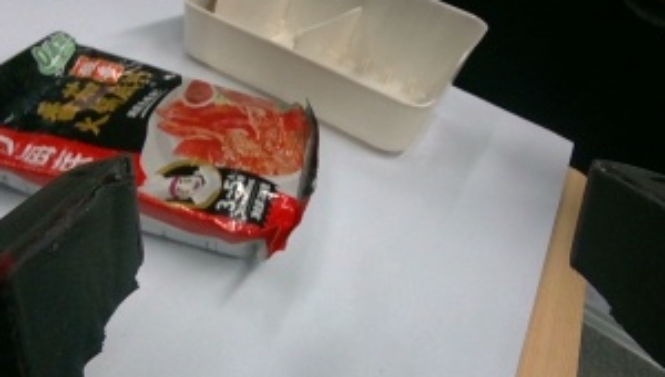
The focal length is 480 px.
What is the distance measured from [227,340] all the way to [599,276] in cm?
16.7

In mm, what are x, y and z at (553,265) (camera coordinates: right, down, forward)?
(156, 54, 349)

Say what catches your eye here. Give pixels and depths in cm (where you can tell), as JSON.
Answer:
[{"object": "tray", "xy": [331, 38], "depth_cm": 41.9}, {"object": "red packet", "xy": [118, 147]}]

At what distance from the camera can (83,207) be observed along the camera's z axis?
7.2 centimetres

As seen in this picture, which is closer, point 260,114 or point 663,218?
point 663,218

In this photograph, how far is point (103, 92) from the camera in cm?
29.8

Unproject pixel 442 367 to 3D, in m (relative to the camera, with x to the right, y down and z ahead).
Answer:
(0.054, 0.088, 0.244)

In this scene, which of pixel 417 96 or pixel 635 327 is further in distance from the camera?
pixel 417 96

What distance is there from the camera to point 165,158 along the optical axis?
9.94 inches

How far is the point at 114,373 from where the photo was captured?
19.0 cm

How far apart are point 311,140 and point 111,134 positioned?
0.118 meters

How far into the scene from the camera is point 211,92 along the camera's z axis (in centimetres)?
31.1

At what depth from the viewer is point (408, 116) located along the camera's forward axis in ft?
1.143

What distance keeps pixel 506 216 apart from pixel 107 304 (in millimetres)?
328

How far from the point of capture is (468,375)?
9.61 inches

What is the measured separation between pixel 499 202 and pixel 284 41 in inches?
10.54

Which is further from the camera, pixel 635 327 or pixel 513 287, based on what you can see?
pixel 513 287

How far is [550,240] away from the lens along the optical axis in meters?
0.367
